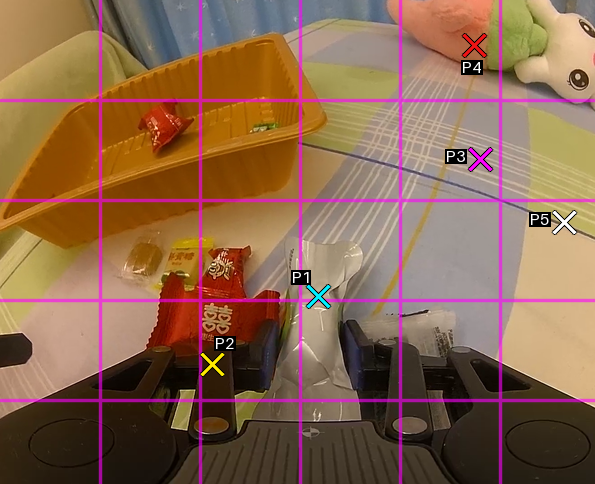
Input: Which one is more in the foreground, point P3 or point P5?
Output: Looks like point P5.
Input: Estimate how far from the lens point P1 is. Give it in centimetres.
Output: The camera is 13.8 centimeters from point P1.
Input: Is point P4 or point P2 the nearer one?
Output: Point P2.
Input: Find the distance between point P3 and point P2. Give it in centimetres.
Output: About 25.5 centimeters.
